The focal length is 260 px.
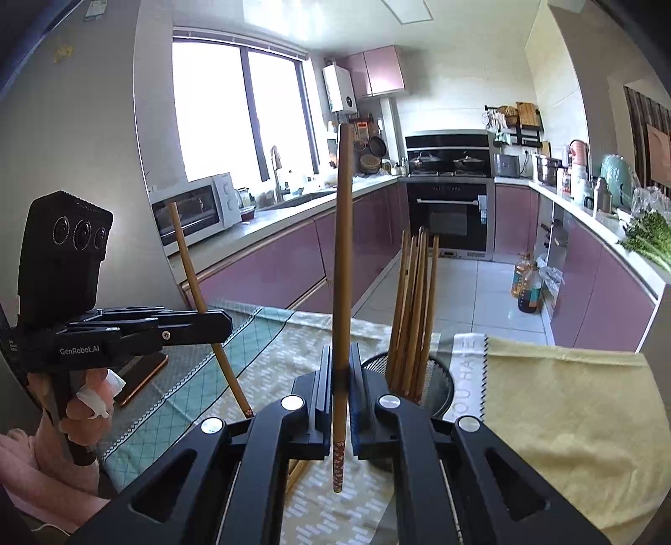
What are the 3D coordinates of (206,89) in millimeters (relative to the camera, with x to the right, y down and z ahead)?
(-832, -1273, 1102)

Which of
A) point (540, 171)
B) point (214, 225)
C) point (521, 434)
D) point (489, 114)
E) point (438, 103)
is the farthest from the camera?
point (438, 103)

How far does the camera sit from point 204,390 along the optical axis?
331 millimetres

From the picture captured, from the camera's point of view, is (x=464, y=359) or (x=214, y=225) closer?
(x=464, y=359)

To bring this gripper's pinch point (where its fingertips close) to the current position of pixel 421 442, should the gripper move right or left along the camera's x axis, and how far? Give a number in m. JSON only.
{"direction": "right", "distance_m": 0.022}

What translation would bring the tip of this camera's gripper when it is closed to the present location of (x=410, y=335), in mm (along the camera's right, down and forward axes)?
(61, 2, 81)

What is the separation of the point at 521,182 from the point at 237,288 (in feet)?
7.110

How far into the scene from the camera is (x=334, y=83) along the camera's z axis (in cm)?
185.0

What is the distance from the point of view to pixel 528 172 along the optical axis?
70.44 inches

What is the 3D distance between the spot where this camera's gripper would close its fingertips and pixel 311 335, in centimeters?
28.7

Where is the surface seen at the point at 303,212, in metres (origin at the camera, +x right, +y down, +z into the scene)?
(-0.147, -0.343, 1.095)

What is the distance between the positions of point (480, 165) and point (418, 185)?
63.3cm

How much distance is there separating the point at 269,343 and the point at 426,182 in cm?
212.3

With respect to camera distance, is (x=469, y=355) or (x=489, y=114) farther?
(x=489, y=114)

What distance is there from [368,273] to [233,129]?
55.51 inches

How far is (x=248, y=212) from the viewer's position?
1128 mm

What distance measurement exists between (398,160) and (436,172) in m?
0.561

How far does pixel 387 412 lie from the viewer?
0.073 metres

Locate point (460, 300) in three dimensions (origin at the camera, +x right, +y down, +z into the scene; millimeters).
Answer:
(856, 74, 1647)

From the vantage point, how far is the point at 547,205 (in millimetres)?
1234

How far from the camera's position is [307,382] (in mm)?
92

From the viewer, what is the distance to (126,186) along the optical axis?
391 mm

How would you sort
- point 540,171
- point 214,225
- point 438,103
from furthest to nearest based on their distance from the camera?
point 438,103
point 540,171
point 214,225

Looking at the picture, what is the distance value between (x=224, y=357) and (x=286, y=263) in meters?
0.925

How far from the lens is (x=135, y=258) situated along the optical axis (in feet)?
1.458

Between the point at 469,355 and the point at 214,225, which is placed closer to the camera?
the point at 469,355

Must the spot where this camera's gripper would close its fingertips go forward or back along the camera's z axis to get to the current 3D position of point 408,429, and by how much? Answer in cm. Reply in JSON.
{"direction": "back", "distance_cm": 6.6}
